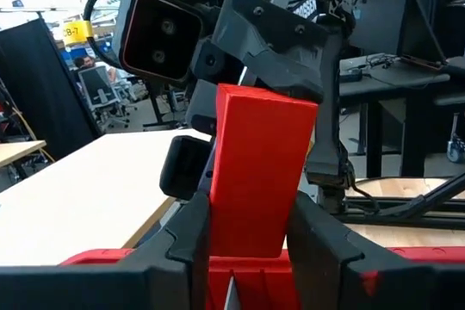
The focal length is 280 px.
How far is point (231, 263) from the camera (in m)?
0.288
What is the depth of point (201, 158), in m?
0.194
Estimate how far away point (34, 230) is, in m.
0.737
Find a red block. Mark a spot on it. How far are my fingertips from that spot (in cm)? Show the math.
Where the fingertips would meet: pixel (247, 206), depth ~ 11.0 cm
Red block: pixel (266, 120), depth ~ 8.9 cm
Forward = object depth - fingertip depth = 8.9 - 11.0 = -2.1 cm
Right of the fingertips ~ 0.4 cm
Down from the fingertips ~ -3.1 cm
Total distance = sqrt(forward**2 + right**2 + down**2) = sqrt((-2.1)**2 + 0.4**2 + (-3.1)**2) = 3.8 cm
